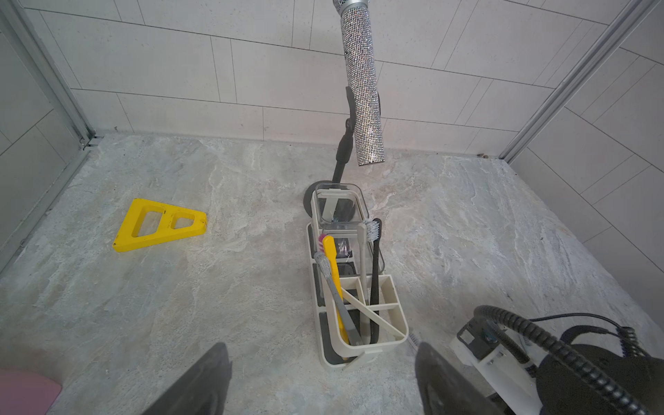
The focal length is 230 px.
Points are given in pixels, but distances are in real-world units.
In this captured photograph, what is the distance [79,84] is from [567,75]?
44.29 inches

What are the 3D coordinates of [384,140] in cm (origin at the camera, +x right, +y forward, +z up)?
(17.8, 66.9, 20.7)

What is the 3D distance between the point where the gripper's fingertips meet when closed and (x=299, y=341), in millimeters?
253

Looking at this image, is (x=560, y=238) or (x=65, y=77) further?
(x=560, y=238)

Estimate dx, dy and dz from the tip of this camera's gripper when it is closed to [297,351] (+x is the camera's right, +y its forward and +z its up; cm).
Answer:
(-3.4, 21.8, -11.8)

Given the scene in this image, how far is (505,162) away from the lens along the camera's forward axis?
0.719 meters

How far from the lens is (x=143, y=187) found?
43.4 centimetres

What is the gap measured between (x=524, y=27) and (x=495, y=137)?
0.273 m

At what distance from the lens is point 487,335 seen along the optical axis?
0.263 m

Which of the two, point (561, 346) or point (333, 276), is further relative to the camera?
point (333, 276)

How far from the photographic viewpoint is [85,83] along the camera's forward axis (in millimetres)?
466

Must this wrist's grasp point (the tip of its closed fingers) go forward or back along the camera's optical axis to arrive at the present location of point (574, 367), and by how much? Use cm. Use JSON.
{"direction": "forward", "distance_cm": 6.9}

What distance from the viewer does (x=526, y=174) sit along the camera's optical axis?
0.710 m

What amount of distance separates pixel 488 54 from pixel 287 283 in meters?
0.648

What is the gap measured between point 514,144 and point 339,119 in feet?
1.880

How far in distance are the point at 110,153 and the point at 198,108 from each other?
0.193 m

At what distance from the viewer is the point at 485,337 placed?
26.3 centimetres

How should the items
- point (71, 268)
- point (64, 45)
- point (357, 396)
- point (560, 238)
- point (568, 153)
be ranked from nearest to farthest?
point (357, 396) → point (71, 268) → point (64, 45) → point (560, 238) → point (568, 153)

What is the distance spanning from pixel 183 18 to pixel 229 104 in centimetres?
15.3

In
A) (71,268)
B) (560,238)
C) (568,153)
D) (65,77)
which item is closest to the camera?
(71,268)

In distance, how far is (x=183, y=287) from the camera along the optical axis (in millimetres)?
339

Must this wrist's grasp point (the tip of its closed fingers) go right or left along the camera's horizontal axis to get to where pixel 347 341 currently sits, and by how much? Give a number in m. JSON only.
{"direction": "right", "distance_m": 0.027}

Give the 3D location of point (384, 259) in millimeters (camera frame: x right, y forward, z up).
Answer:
(113, 425, -72)

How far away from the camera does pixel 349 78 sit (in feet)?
1.010

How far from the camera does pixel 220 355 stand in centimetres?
8.6

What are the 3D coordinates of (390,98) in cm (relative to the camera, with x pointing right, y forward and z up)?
(17.1, 57.9, 27.8)
